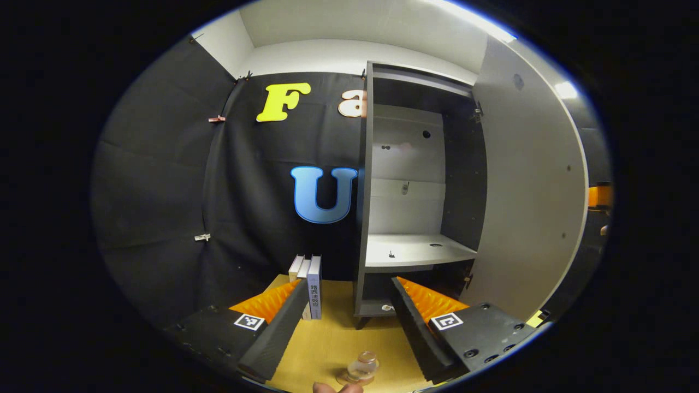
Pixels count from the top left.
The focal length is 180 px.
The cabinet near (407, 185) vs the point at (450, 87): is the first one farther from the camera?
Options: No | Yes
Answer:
Yes
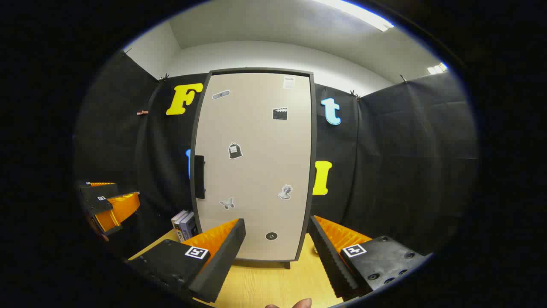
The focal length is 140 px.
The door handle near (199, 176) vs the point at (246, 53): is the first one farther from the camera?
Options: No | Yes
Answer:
No
